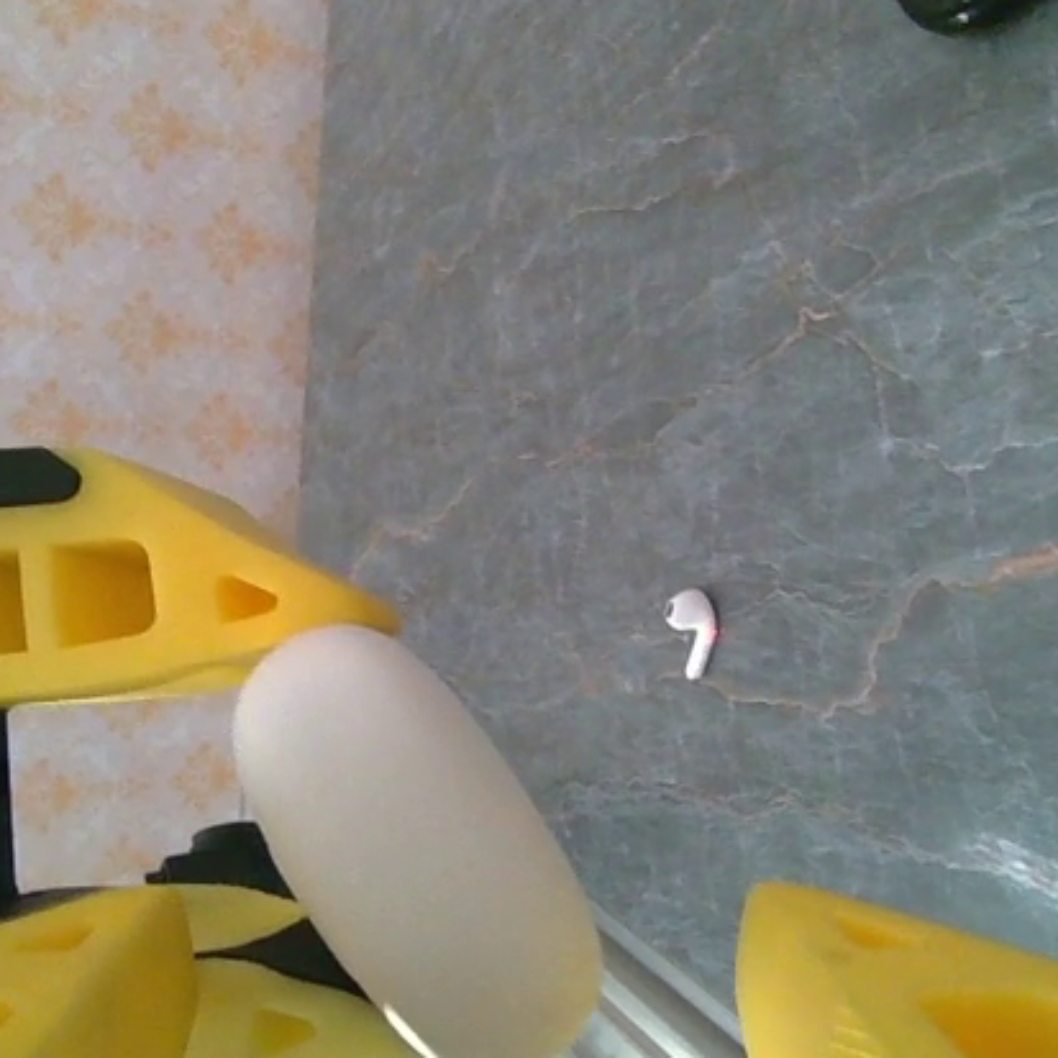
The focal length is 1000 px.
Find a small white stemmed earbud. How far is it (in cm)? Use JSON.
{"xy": [690, 613], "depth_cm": 36.1}
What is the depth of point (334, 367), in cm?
66.2
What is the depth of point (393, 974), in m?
0.086
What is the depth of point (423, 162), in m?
0.549
